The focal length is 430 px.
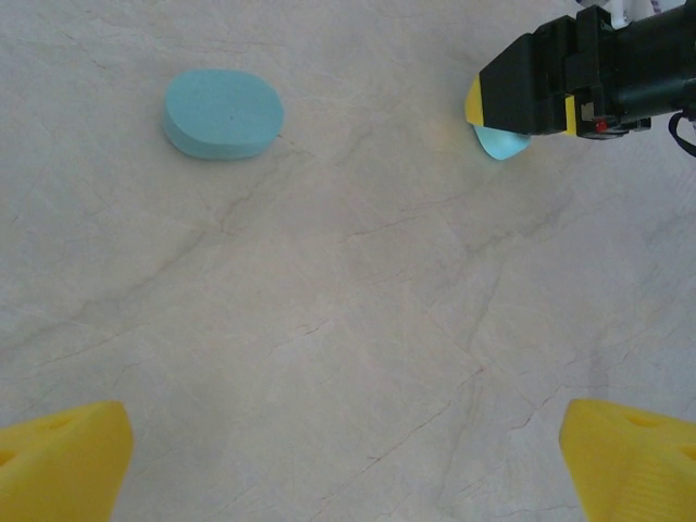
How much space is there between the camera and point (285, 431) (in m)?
0.214

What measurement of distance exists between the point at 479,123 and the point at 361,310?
0.518ft

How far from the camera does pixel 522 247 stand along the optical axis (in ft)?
1.090

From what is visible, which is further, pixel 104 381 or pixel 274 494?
pixel 274 494

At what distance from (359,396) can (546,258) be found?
0.669 feet

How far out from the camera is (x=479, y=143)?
0.334 m

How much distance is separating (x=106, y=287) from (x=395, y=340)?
6.19 inches

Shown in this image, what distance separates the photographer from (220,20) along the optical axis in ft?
0.809

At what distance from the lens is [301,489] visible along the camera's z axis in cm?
21.1

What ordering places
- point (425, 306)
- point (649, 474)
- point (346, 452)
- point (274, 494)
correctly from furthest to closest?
point (425, 306) > point (346, 452) > point (274, 494) > point (649, 474)

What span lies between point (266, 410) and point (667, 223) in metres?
0.477

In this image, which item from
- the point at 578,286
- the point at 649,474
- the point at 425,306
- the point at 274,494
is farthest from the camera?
the point at 578,286

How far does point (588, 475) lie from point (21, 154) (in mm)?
233

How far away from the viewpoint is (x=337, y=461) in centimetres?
22.3

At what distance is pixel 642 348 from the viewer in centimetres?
38.3

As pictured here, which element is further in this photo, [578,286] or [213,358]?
[578,286]

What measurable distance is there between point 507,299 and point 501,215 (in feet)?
0.215

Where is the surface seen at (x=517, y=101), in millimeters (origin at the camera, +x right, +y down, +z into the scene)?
(111, -102, 268)

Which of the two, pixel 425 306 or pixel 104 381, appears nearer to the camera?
pixel 104 381

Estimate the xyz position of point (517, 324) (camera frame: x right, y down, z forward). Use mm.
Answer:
(128, 45, 311)

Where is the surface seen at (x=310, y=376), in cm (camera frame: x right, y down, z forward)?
(-1.7, 6.1, 22.6)

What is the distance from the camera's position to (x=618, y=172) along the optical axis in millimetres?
432

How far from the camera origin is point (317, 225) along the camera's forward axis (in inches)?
9.77
